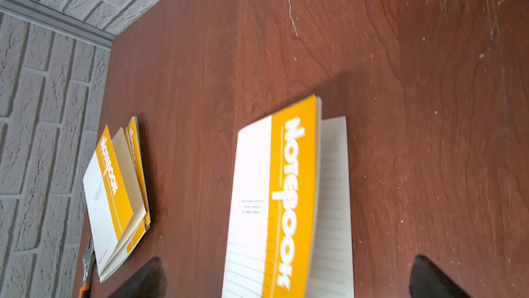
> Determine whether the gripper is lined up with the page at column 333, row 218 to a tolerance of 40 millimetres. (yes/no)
no
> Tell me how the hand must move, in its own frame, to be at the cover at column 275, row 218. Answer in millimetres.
16 millimetres to the left, 92 millimetres down, 117 millimetres forward
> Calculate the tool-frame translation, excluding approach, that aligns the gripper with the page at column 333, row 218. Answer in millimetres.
35 millimetres to the right, 85 millimetres down
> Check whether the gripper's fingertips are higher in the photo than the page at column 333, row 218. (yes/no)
no
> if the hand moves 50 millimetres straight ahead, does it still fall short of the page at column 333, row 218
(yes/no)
yes
